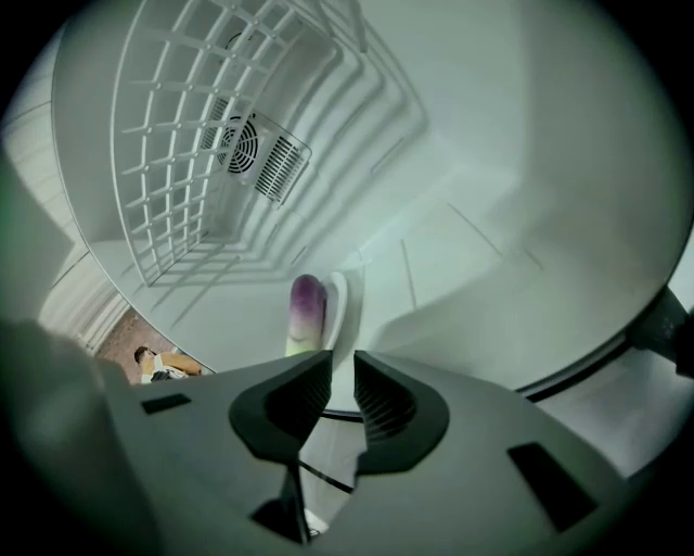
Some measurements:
Is pixel 234,266 out past 13 centimeters from the camera? True or false?
true
Depth estimate for pixel 384,402, please. Roughly is fine.
about 7 centimeters
Depth-wise, pixel 227,280 or pixel 488,213: which comes first?
pixel 488,213
How far back from the lens is pixel 303,260? Roughly is fine.
about 28 centimeters
Looking at this photo, what's the depth of pixel 225,197? Roughly is fine.
about 22 centimeters
What distance separates pixel 242,266 from the camera? Roughly is fine.
about 27 centimeters
I want to know how far pixel 384,402 is from pixel 303,260. Roughly is fine.
about 25 centimeters
